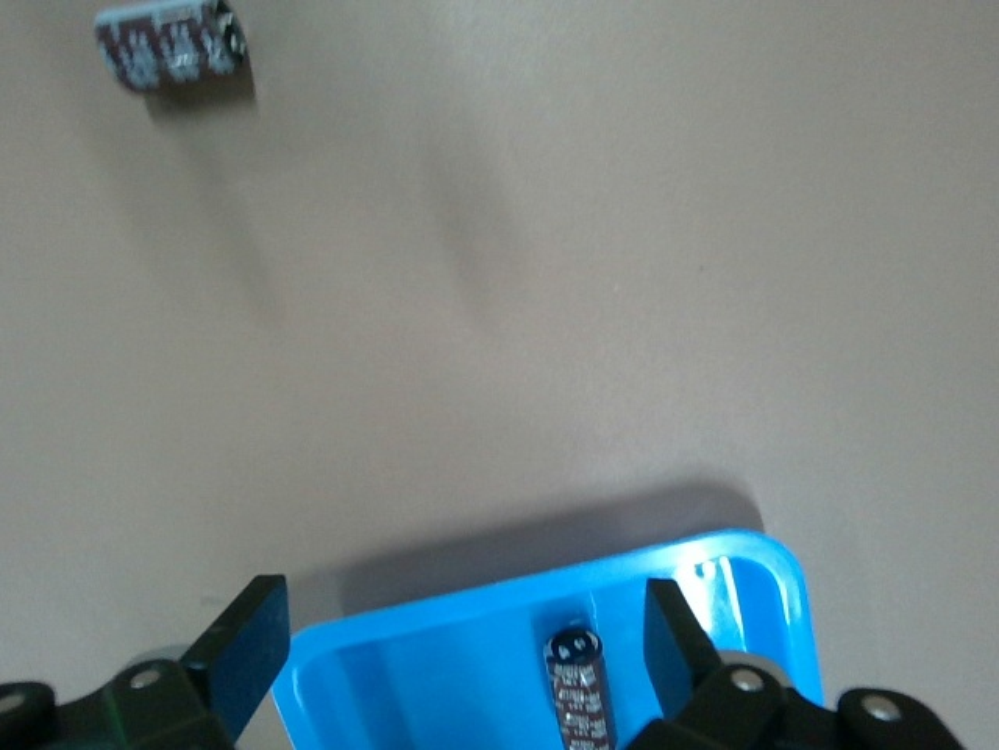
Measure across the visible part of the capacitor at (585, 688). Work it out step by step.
Real span: about 2.6 cm
Edge pixels: (553, 694), (606, 685)
Apparent span = sqrt((606 - 553)^2 + (694 - 685)^2) = 54 px
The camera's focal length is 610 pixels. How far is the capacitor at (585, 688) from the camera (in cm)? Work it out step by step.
Depth = focal length * real span / apparent span = 610 * 2.6 / 54 = 29.4 cm
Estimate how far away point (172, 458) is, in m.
0.299
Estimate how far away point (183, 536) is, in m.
0.309
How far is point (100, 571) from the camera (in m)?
0.314
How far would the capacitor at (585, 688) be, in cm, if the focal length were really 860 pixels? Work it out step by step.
Depth = focal length * real span / apparent span = 860 * 2.6 / 54 = 41.4 cm
